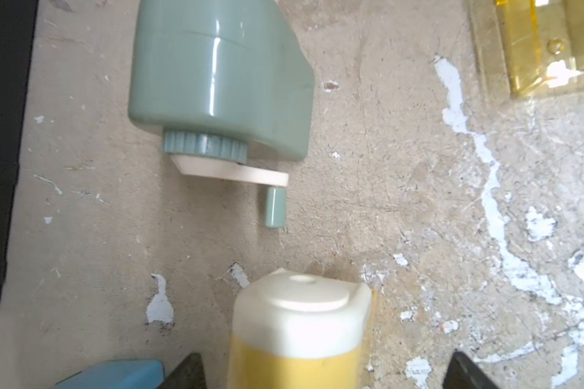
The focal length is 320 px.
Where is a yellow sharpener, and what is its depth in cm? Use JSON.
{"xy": [296, 355], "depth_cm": 9.3}
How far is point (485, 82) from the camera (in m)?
0.17
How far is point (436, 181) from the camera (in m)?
0.17
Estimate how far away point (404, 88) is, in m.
0.17
